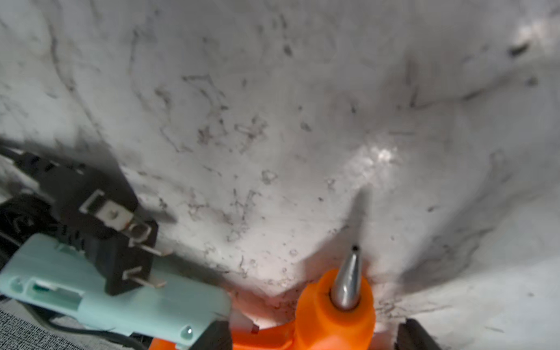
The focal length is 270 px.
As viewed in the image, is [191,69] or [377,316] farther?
[377,316]

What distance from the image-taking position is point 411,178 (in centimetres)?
6.4

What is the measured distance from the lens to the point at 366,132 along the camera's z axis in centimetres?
6.1

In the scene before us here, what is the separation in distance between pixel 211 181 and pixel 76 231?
6.5 centimetres

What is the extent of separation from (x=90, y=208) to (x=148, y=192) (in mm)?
20

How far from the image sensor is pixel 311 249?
9.7 cm

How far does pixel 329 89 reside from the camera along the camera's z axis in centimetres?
5.9

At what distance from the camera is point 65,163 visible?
0.12 meters

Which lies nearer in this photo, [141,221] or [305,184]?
[305,184]

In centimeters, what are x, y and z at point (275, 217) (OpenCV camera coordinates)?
(-0.1, 1.4, 9.3)

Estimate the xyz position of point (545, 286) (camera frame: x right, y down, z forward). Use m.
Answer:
(0.076, 0.030, 0.068)

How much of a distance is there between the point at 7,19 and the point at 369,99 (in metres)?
0.10

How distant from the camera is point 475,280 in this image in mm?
77

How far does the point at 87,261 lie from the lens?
0.412ft

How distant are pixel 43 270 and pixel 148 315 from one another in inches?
1.75

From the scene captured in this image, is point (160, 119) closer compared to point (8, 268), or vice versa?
point (160, 119)

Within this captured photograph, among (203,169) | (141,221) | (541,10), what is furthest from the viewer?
(141,221)

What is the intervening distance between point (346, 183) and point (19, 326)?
2.585ft

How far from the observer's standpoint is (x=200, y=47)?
6.5cm

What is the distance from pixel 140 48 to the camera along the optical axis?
0.07m

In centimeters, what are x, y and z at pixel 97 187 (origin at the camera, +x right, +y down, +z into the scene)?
(-6.7, 0.5, 11.3)

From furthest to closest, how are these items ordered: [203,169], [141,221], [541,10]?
[141,221]
[203,169]
[541,10]

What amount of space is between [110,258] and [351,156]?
0.10 meters
